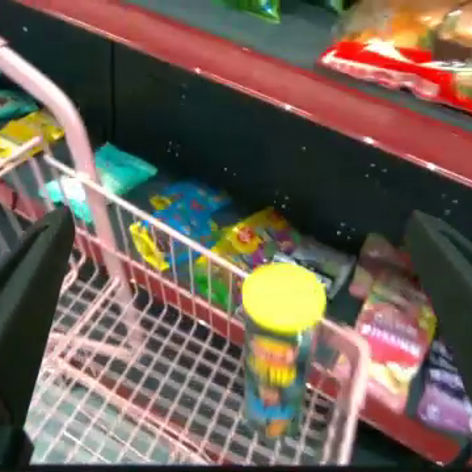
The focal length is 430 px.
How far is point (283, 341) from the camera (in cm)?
34.9
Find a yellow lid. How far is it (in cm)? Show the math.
Location: (285, 299)
Opposite edges: (243, 298), (325, 298)
Size in pixels = 325 - 243 = 82 px
Actual size ≈ 6.8 cm
Depth = focal length × actual size / size in pixels = 430 × 6.8 / 82 = 35.7 cm
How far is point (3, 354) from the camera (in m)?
0.084
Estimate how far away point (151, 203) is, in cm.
82.2
